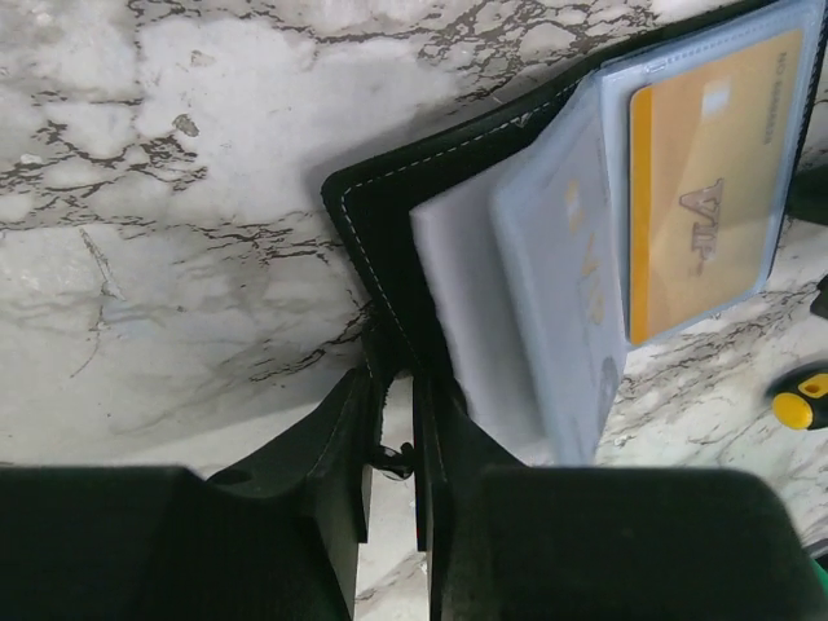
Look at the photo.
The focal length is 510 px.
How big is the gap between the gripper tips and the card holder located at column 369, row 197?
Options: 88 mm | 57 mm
57 mm
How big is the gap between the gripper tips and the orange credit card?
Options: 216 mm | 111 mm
111 mm
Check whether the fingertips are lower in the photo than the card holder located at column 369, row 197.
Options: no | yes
yes
